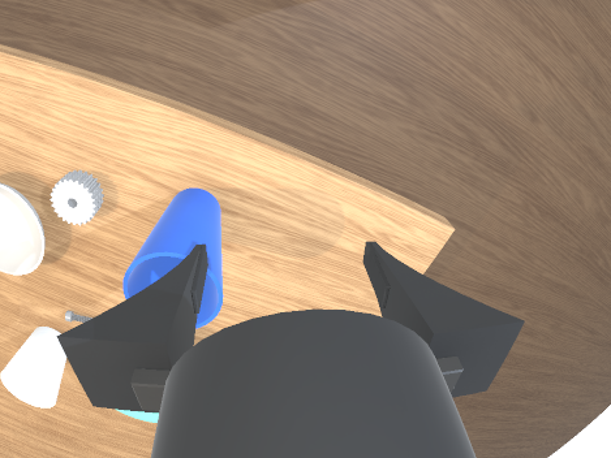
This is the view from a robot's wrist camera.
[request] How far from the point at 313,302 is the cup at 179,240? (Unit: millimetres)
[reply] Roughly 200 mm in a straight line.
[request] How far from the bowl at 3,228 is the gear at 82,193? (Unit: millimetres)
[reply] Roughly 126 mm in a straight line.
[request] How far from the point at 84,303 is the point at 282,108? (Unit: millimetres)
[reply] Roughly 823 mm in a straight line.
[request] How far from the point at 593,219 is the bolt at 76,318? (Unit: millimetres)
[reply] Roughly 1919 mm in a straight line.
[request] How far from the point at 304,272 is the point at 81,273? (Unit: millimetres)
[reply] Roughly 231 mm in a straight line.
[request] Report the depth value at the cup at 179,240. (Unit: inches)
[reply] It's about 8.8 in away.
